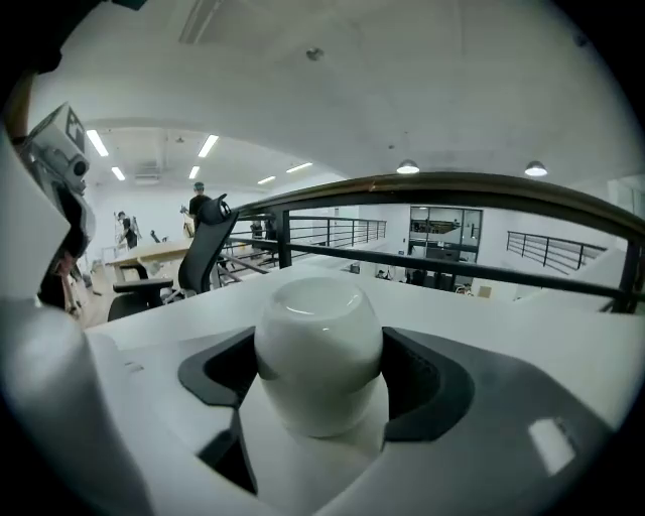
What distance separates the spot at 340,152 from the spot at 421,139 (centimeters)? The segment joining the spot at 340,152 and the spot at 421,139 has a length of 215.2 centimeters.
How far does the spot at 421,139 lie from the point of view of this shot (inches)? The spot at 421,139 has a depth from the camera of 111.3 inches.
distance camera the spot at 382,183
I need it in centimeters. The spot at 382,183 appears at a camera distance of 38.8 centimeters.
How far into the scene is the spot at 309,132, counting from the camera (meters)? The depth of the spot at 309,132 is 2.335 meters.
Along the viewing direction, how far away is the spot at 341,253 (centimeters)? The distance from the camera to the spot at 341,253 is 54.6 centimeters.
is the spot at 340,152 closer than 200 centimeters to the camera no
